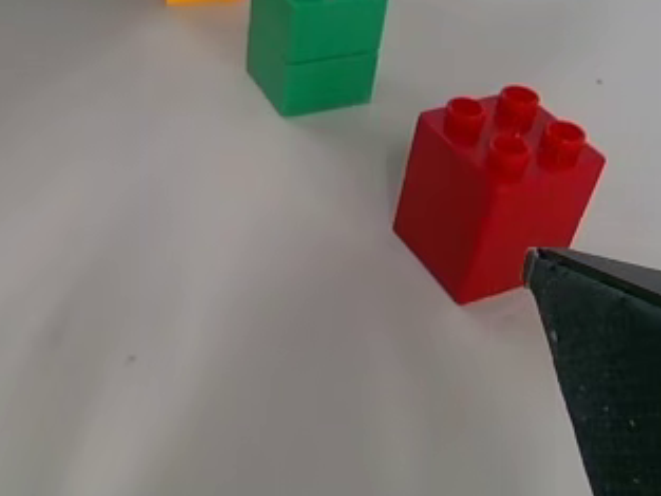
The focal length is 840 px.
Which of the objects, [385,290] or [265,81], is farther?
[265,81]

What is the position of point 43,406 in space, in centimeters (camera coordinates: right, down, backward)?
(-6.2, 3.4, -17.4)

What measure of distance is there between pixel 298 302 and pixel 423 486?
0.05m

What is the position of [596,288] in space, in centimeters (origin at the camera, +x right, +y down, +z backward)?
(2.8, 0.4, -9.4)

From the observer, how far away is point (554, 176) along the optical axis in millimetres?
190

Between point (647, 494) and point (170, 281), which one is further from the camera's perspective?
point (170, 281)

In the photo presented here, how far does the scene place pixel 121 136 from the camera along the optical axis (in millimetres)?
246

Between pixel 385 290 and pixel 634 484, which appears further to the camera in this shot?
pixel 385 290

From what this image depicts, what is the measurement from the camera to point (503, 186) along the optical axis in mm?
186

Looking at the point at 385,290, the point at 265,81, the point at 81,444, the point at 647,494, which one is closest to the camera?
the point at 647,494

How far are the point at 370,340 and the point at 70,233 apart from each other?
83 mm

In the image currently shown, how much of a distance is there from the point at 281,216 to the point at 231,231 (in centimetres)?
1.5

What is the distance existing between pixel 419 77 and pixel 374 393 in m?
0.14

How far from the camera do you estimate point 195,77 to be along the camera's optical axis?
0.28 meters

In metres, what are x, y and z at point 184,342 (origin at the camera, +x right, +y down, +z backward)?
(-0.034, 0.022, -0.192)

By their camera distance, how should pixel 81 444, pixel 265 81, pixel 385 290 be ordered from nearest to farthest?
pixel 81 444 → pixel 385 290 → pixel 265 81

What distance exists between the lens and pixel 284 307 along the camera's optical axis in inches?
8.03

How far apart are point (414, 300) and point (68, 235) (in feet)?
0.30

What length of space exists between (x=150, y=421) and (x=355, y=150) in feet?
0.37

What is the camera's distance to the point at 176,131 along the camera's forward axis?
250 mm

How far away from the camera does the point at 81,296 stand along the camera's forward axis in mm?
198

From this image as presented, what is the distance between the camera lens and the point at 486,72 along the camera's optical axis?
296 millimetres

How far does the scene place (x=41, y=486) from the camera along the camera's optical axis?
16.1cm
